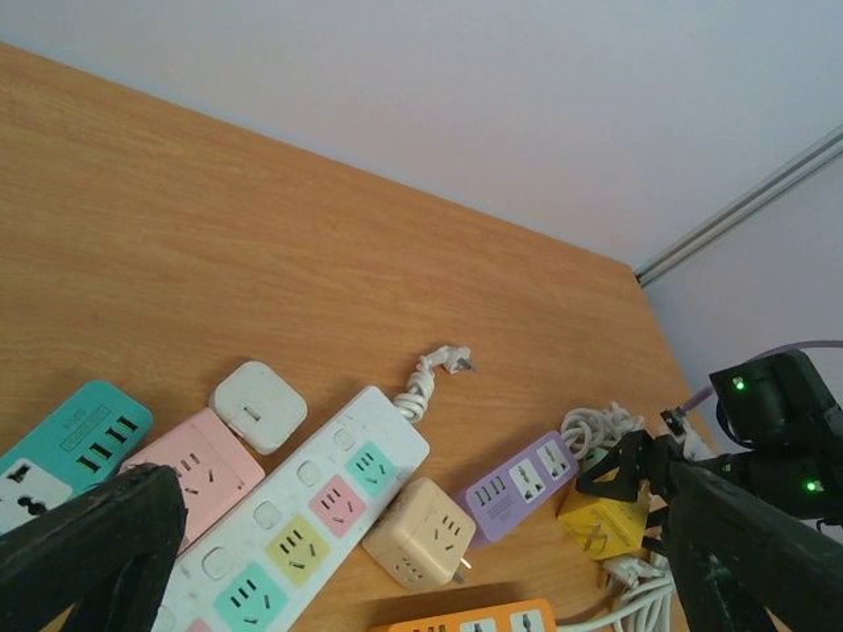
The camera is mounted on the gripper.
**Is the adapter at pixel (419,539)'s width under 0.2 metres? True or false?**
True

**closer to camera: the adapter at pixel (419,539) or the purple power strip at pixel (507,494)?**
The adapter

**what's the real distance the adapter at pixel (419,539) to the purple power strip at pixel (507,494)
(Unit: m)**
0.127 metres

